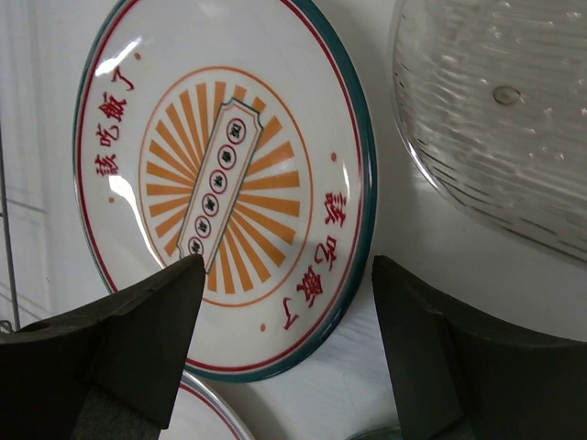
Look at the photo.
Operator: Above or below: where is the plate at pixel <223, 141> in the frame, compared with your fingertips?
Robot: In the frame, the plate at pixel <223, 141> is above the fingertips.
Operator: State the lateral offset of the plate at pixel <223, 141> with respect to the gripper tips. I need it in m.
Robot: For the plate at pixel <223, 141>: 0.034 m left.
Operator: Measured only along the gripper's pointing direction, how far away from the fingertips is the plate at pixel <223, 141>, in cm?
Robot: It's 6.4 cm.
